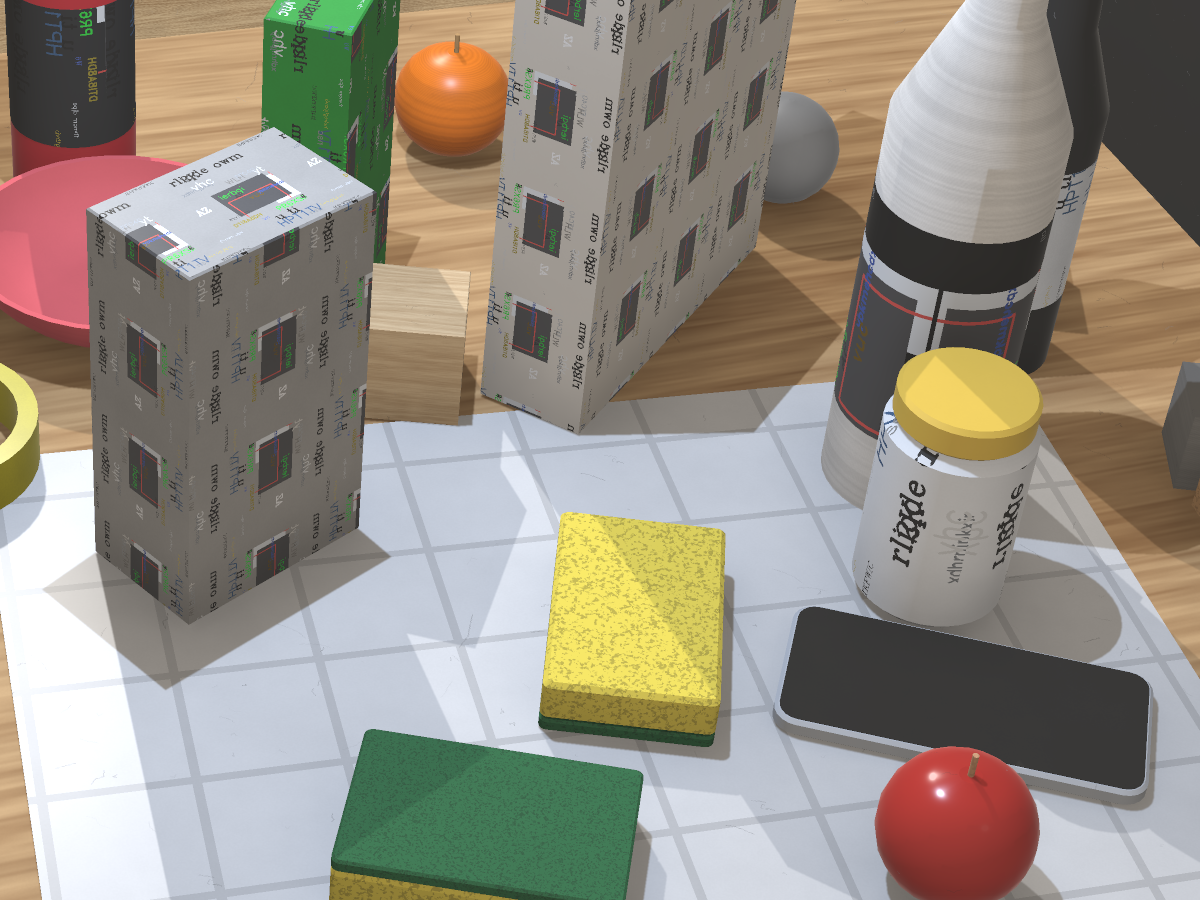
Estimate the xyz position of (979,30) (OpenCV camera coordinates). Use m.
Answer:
(0.149, -0.165, 1.033)

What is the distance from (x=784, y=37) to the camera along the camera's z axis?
1.234 metres

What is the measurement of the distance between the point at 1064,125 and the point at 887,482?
16.1 cm

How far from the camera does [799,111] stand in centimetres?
131.9

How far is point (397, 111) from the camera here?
52.74 inches

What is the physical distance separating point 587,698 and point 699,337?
11.06 inches

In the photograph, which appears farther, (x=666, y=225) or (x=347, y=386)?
(x=666, y=225)

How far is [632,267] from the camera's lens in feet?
3.823

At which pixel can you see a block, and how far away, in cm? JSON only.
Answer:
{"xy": [416, 343], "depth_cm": 115.2}

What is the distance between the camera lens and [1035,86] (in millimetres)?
1039

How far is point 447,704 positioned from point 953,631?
0.221m

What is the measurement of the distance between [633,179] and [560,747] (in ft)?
0.831

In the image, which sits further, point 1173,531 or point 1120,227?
point 1120,227

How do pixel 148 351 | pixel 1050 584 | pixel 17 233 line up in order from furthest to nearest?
1. pixel 17 233
2. pixel 1050 584
3. pixel 148 351

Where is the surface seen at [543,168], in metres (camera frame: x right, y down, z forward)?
(-0.024, -0.119, 1.113)

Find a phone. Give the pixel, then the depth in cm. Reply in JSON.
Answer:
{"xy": [966, 702], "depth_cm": 106.1}

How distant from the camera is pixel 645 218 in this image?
1157 mm

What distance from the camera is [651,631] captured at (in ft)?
3.444

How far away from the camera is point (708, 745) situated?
103.6 centimetres
